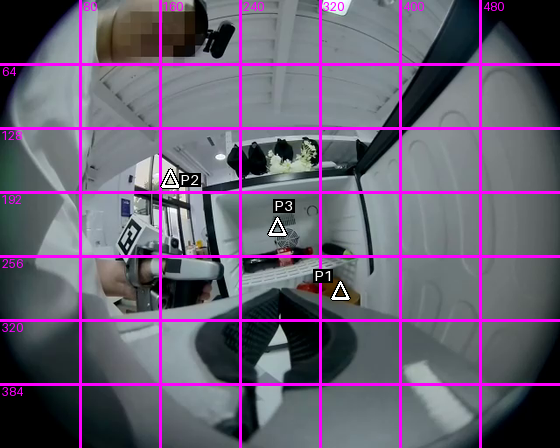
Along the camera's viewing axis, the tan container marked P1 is forty-three centimetres out.
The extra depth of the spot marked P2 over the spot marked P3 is three hundred seventy-two centimetres.
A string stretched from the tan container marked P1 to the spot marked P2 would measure six hundred thirty-two centimetres.
